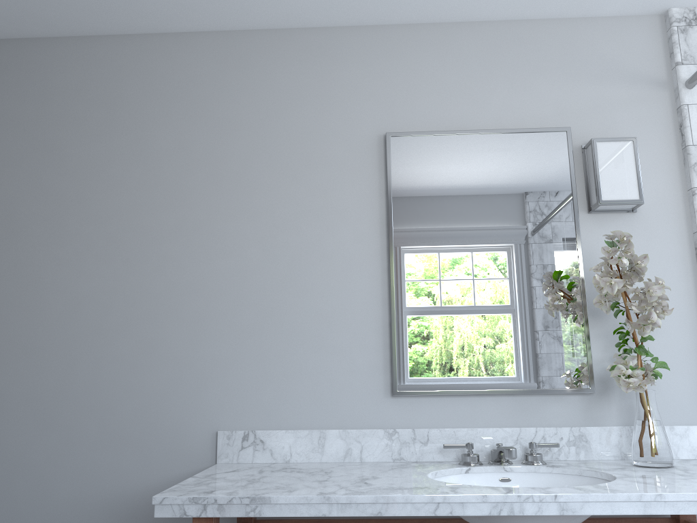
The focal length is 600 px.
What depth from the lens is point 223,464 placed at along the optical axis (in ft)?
6.76

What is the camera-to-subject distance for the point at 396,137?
2.29 metres

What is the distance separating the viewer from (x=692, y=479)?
163 cm

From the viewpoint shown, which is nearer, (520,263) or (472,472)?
(472,472)

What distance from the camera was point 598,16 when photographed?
2.38 metres

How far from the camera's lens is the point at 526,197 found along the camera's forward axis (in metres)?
2.22

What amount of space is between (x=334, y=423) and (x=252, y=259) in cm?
67

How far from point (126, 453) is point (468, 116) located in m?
1.76

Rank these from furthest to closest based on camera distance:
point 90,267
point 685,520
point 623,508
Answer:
1. point 90,267
2. point 685,520
3. point 623,508

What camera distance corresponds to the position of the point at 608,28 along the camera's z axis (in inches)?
93.4

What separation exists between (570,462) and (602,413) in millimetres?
224

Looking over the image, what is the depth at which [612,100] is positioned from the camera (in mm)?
2313

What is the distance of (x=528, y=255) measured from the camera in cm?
218

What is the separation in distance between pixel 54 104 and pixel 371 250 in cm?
140

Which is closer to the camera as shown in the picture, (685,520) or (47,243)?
(685,520)

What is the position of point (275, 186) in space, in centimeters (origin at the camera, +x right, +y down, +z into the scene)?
(-28, -29, 230)

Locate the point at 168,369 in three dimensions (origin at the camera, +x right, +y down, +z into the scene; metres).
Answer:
(-0.65, 0.39, 2.18)

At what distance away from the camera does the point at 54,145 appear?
2373 mm

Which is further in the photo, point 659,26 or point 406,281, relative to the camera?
point 659,26

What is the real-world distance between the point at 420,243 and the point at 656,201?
0.89 meters

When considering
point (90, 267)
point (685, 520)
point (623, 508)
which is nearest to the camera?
point (623, 508)

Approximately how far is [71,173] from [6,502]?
3.99 ft

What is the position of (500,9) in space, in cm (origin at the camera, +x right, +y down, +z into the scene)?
(59, -97, 233)
